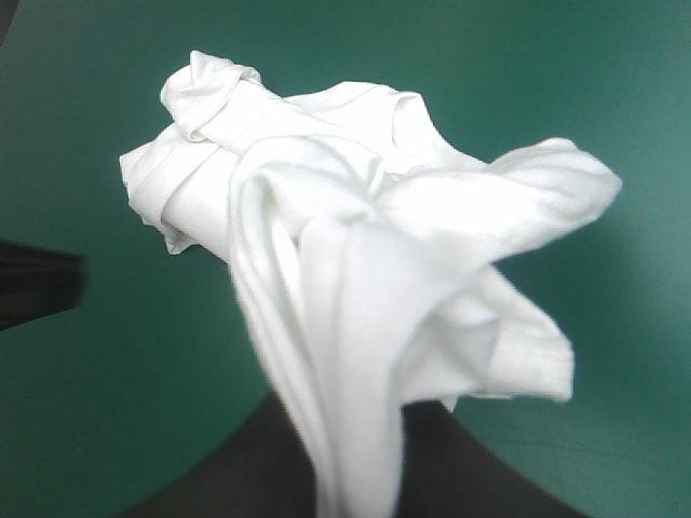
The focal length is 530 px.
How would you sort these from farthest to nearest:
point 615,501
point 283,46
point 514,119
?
point 283,46 > point 514,119 > point 615,501

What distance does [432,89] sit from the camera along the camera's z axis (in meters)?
0.331

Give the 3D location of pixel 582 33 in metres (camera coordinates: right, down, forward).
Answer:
(0.129, -0.108, 0.292)

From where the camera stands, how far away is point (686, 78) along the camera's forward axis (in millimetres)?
265

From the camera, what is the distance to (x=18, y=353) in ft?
1.385

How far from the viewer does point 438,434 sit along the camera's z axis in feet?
0.262

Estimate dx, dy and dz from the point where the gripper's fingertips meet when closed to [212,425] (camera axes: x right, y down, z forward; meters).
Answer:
(-0.081, 0.084, 0.200)

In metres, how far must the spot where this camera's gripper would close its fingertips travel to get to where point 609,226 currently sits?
0.197

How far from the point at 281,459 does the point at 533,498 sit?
0.105ft

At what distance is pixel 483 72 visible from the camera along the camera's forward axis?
31.7 cm

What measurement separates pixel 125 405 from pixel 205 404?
0.069m

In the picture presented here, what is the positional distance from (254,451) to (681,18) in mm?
299

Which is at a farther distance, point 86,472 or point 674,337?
point 86,472

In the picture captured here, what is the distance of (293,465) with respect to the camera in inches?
2.78

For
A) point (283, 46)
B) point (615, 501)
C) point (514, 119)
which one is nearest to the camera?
point (615, 501)

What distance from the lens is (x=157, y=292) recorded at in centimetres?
36.8

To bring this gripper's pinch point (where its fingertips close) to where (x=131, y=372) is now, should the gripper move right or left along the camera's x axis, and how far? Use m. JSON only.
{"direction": "left", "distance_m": 0.145}

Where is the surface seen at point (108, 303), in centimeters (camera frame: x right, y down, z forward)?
(-17.1, 5.1, 39.0)

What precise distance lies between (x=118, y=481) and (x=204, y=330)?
114 mm

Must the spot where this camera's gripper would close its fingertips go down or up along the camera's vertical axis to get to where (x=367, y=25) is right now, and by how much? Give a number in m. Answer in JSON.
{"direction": "up", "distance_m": 0.172}

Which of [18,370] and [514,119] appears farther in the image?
[18,370]

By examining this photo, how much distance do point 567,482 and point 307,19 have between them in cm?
32.7

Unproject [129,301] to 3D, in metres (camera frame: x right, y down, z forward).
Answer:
(-0.152, 0.048, 0.379)

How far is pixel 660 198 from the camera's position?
26.1cm

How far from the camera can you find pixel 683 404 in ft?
0.763

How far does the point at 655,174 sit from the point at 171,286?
0.967 feet

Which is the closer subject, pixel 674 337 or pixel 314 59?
pixel 674 337
